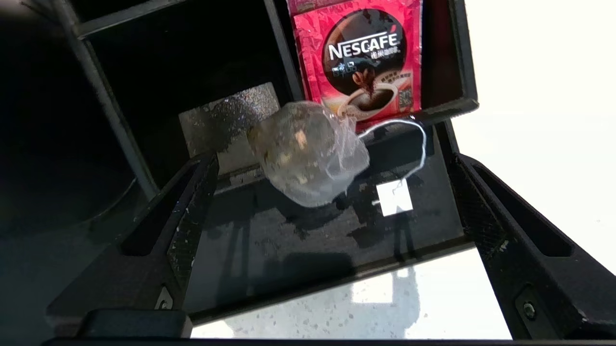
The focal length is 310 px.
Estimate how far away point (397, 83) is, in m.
0.178
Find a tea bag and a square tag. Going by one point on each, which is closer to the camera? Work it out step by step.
Tea bag: pixel (308, 153), depth ≈ 12.7 cm
Square tag: pixel (395, 197), depth ≈ 21.2 cm
Depths: 12.7 < 21.2
Closer: tea bag
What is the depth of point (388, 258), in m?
0.213
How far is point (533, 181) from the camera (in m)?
0.219
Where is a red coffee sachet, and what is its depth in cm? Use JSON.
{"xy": [363, 58], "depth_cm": 16.8}
